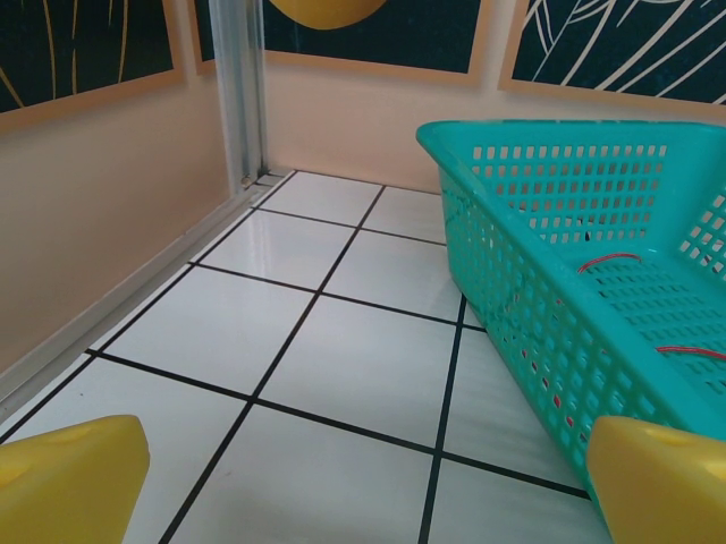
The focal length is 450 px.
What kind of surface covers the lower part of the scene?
It is a surface of glossy white tiles with dark lines between them.
Point [300, 84] is how far from the camera? Tell me briefly.
Roughly 48.5 cm.
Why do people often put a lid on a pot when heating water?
A lid keeps the heat in, so the water boils sooner.
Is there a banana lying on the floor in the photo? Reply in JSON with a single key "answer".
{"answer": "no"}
the depth at the teal basket seen at [511, 283]? Tell me briefly.
About 22.4 cm.
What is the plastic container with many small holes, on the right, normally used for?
Holding or carrying things
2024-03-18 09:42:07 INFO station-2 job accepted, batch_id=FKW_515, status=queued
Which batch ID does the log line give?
FKW_515
